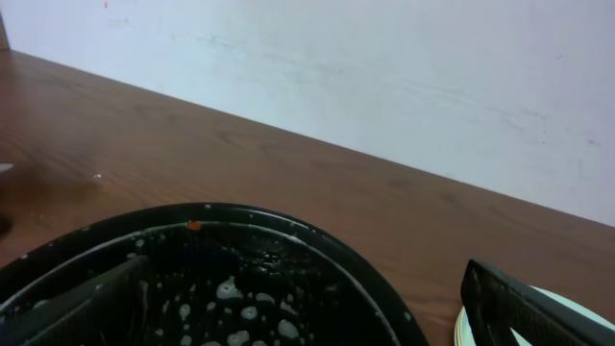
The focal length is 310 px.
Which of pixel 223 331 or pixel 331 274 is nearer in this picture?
pixel 223 331

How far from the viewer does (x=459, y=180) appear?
594mm

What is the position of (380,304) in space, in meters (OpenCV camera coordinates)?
(0.073, 0.128, 0.300)

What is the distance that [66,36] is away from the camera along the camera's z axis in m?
0.735

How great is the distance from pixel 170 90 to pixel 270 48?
26.7 cm

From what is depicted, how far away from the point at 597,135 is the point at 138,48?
0.877 m

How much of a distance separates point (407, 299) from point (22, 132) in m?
0.591

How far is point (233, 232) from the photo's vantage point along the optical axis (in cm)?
35.6

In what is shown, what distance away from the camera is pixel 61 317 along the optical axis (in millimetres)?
61

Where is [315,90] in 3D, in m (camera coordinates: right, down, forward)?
(0.021, -0.155, 0.598)

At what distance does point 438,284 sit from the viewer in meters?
0.348

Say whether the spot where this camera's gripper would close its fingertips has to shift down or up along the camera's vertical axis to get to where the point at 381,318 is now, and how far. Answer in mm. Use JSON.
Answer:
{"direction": "down", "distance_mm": 103}

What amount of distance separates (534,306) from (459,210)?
47.7 cm

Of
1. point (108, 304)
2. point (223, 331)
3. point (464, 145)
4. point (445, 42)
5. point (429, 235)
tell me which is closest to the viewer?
point (108, 304)

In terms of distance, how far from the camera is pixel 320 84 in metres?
0.589

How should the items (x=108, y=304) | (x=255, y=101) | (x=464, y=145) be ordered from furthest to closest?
(x=255, y=101), (x=464, y=145), (x=108, y=304)

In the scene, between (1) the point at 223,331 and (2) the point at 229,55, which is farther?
(2) the point at 229,55

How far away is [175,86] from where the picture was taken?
68.9cm

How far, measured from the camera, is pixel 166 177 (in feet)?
1.432

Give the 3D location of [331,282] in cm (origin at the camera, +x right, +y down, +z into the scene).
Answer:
(2.7, 11.3, 32.0)

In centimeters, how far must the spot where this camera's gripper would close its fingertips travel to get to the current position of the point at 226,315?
20.8

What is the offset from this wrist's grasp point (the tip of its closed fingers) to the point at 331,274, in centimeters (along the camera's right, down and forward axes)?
(2.8, 7.3, 23.3)

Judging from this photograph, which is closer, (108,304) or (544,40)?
(108,304)

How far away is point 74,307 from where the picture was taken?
0.212 feet

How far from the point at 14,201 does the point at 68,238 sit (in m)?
0.124

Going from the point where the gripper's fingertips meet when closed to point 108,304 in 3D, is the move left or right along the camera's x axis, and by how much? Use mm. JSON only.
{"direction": "left", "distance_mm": 47}

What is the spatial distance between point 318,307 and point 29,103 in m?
0.631
